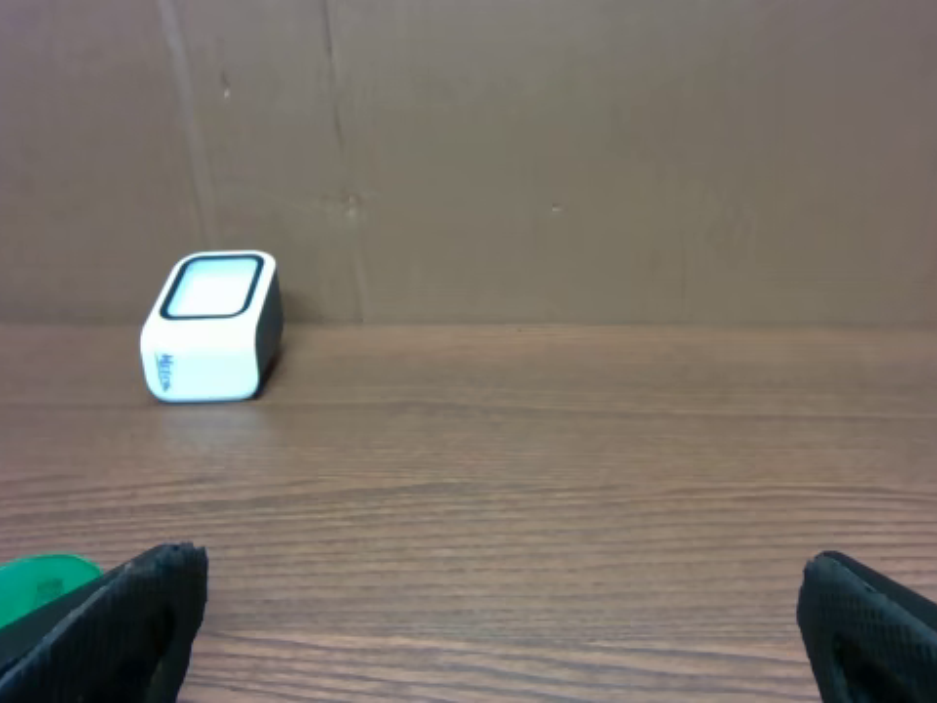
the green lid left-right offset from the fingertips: 17.4 centimeters left
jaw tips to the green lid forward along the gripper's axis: 9.8 centimeters
